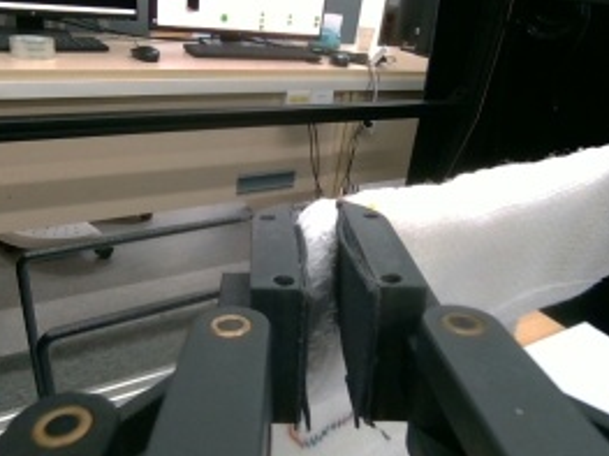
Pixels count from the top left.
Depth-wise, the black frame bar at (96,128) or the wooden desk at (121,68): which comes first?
The black frame bar.
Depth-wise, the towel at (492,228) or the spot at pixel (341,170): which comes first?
The towel at (492,228).
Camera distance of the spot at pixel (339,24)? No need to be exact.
204 cm.
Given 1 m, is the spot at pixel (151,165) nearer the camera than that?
No.
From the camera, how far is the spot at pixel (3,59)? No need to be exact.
112 cm.
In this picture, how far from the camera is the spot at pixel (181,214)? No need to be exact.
206 cm.
